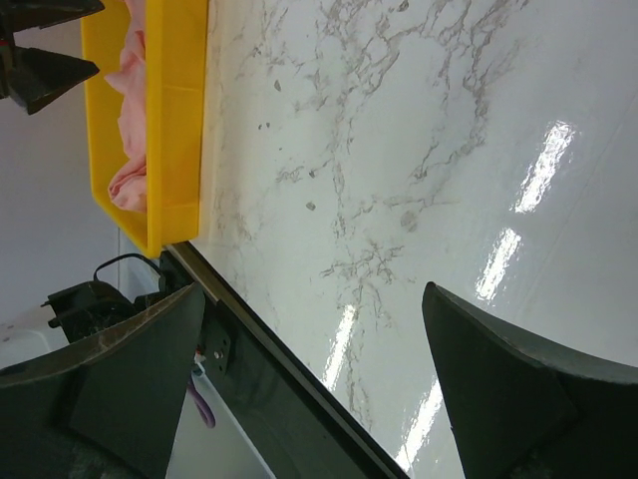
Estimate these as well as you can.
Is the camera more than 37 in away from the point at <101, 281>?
no
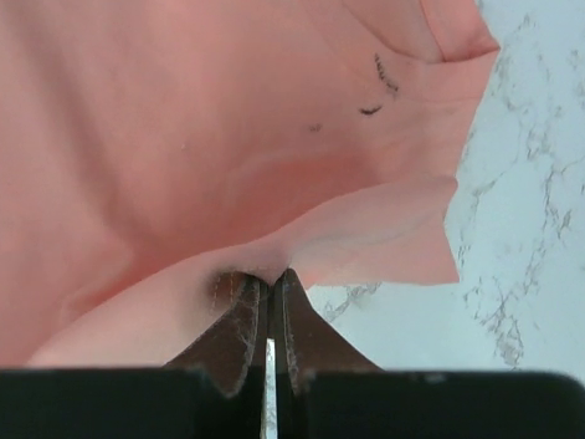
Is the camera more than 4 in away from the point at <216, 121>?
yes
